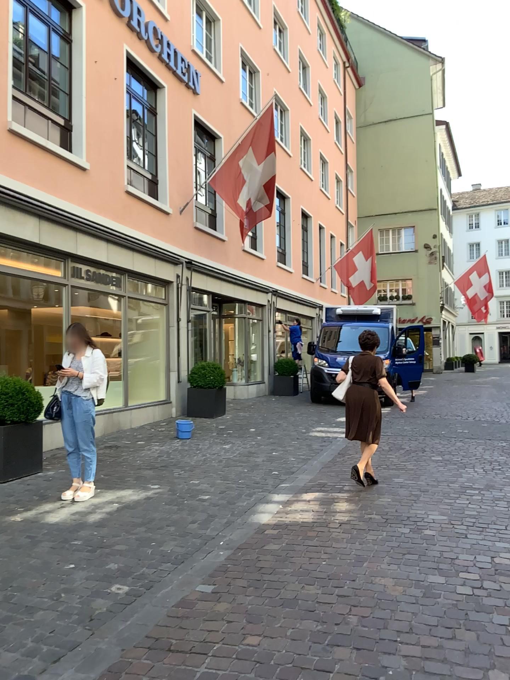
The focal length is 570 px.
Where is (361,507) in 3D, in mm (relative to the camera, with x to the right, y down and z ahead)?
(876, 1410, 4715)

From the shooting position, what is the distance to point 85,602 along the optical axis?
3102 millimetres

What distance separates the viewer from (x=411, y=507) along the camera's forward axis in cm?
468

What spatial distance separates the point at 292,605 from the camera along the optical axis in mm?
2992

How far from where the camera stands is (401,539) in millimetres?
3945

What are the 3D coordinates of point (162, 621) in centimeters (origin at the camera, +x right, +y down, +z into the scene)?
(-48, 144, 288)

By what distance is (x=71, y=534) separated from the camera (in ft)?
13.8

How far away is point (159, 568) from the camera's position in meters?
3.58

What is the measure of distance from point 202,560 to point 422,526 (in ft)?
5.50

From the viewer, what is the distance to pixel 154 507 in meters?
4.89

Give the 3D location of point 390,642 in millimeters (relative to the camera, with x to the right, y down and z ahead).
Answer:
(618, 1402, 2604)

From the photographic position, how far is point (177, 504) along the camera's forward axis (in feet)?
16.3

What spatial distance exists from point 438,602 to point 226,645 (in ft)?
3.81

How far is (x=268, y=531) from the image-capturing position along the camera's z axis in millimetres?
4211
